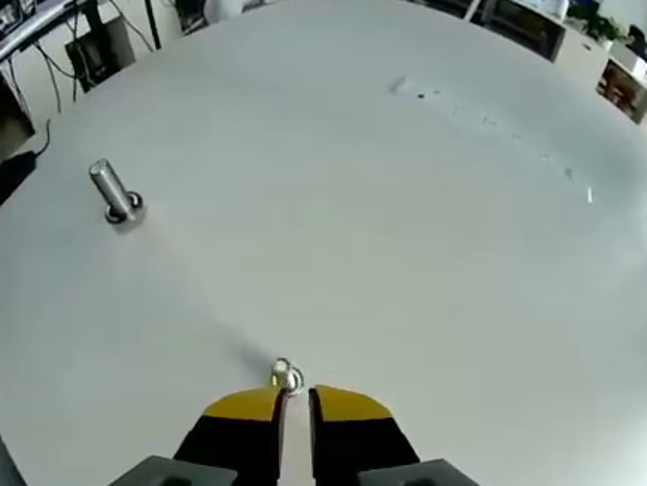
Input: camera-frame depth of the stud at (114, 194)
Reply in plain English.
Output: It's 20.1 cm away.
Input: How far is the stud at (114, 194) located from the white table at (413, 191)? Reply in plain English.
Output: My estimate is 24.9 cm.
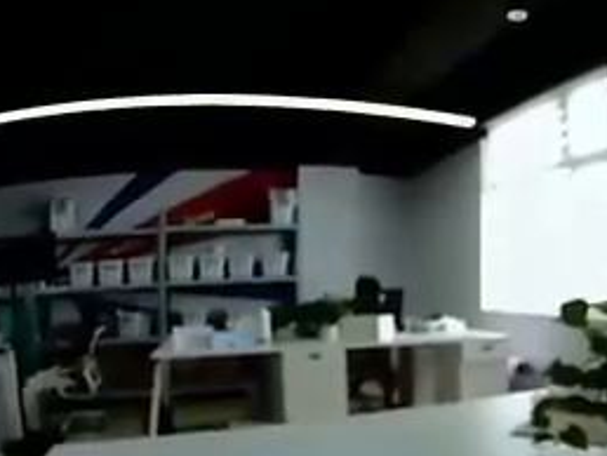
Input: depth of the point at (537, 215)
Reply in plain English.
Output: It's 364.0 cm away.
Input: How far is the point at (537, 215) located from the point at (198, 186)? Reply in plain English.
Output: My estimate is 378.0 cm.
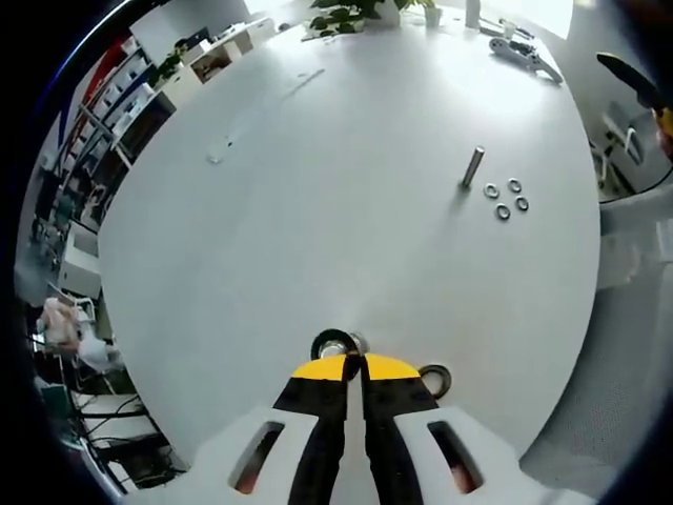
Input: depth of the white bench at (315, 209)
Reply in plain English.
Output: It's 23.2 cm away.
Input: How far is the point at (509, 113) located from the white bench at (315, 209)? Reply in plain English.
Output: My estimate is 35.9 cm.
